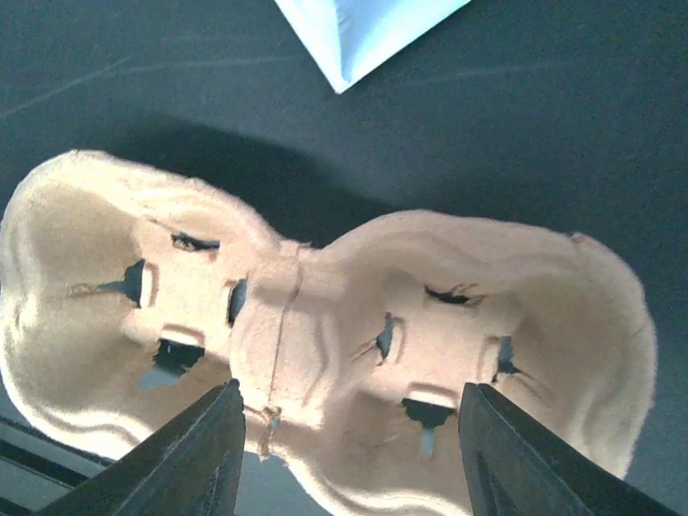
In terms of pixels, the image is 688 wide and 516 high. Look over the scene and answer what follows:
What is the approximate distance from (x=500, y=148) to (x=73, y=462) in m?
0.239

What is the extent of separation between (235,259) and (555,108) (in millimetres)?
134

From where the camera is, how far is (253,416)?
14.1 centimetres

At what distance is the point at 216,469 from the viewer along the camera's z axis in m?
0.080

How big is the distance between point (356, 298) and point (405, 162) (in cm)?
5.9

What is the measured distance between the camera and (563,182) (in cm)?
15.5

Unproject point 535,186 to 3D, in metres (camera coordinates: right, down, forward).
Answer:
(0.073, -0.027, 0.157)

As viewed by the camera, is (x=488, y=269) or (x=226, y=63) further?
(x=226, y=63)

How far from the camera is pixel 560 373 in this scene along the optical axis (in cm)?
13.2

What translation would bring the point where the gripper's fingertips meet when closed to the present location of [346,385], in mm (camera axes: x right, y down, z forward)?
(0, 10, 49)

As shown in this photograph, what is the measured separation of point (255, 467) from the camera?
18.6 cm

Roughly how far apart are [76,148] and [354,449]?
0.564 ft

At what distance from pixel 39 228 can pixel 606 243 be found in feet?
0.672

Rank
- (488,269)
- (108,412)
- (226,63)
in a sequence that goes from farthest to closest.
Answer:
(226,63)
(108,412)
(488,269)

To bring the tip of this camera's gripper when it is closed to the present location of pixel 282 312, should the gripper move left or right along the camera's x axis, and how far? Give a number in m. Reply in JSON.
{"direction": "left", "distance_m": 0.021}

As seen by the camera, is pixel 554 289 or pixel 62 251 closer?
pixel 554 289

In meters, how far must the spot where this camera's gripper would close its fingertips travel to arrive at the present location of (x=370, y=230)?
0.050

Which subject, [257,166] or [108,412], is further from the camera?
[257,166]

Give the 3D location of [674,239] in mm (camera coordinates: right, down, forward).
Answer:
(122, -7, 151)

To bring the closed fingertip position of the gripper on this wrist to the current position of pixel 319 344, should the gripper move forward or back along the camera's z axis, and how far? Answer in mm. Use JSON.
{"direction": "forward", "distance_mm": 35}

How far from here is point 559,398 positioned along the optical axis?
130 millimetres

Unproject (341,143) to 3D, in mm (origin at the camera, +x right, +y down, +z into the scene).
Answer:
(1, -46, 166)

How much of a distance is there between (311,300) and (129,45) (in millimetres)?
138

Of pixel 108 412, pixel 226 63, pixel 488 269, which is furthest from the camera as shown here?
pixel 226 63

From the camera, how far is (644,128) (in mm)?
149

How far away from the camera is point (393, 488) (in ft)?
0.444

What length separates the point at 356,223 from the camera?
169mm
